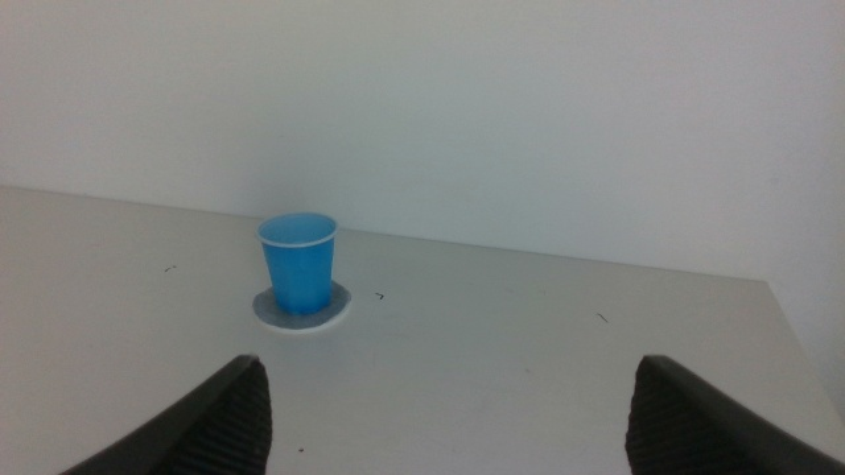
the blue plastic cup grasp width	2 in
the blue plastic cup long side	4 in
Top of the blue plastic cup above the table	3 in
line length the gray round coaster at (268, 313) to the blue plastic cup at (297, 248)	3 in
